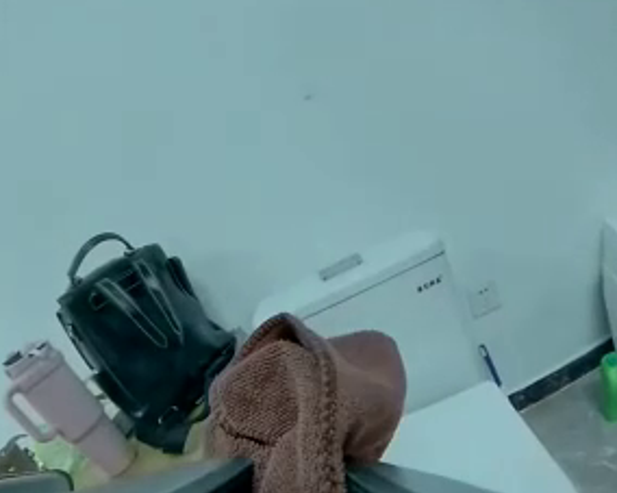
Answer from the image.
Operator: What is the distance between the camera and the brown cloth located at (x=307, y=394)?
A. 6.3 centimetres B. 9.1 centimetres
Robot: B. 9.1 centimetres
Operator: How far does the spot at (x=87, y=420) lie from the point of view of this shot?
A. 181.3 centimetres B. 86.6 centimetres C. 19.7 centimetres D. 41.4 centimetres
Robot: D. 41.4 centimetres
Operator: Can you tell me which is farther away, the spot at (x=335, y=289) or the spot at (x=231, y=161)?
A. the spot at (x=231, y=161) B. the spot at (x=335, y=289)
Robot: A. the spot at (x=231, y=161)
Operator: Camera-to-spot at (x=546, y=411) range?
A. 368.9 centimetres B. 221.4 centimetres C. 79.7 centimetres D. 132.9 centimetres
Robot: C. 79.7 centimetres
